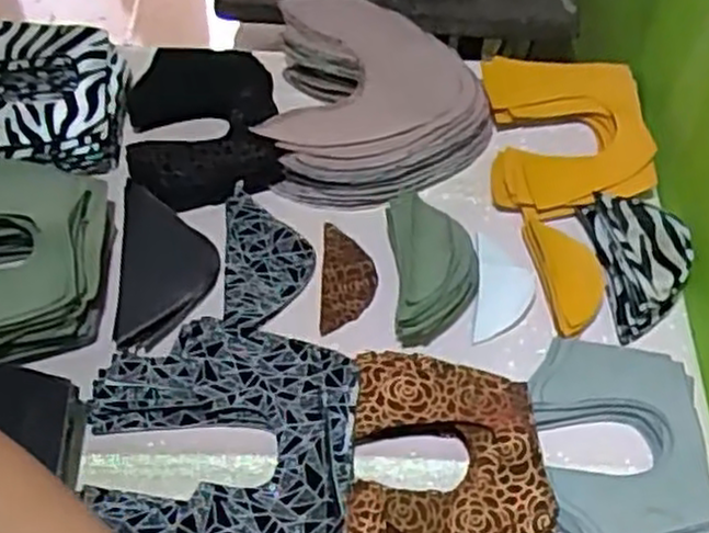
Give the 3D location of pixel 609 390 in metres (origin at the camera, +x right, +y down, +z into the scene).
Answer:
(0.185, 0.091, 0.593)

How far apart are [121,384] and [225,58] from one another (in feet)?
1.119

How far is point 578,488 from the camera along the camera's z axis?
1.783ft

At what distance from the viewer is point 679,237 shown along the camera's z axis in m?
0.650

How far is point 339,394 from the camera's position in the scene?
0.572 m

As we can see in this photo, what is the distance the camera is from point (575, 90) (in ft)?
2.502

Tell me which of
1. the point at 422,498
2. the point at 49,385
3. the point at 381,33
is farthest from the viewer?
the point at 381,33

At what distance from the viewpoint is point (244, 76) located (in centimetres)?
77.4

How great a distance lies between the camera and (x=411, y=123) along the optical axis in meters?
0.705

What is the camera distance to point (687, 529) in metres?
0.527

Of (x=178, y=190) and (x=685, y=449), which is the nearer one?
(x=685, y=449)

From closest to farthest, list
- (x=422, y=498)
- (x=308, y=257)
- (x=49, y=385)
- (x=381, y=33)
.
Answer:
(x=422, y=498)
(x=49, y=385)
(x=308, y=257)
(x=381, y=33)

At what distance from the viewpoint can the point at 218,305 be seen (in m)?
0.674

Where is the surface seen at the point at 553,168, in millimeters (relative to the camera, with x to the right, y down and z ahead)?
(177, -86, 739)

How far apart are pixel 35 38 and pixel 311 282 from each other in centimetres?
34.0

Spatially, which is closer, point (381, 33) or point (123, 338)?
point (123, 338)

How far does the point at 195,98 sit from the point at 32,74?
0.147m

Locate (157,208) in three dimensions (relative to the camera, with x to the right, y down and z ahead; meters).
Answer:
(-0.162, -0.047, 0.674)

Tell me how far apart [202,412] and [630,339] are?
334 millimetres

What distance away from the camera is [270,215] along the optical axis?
0.696 metres

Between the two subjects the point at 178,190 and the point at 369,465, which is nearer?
the point at 369,465

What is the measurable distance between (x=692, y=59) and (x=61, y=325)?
0.576 meters
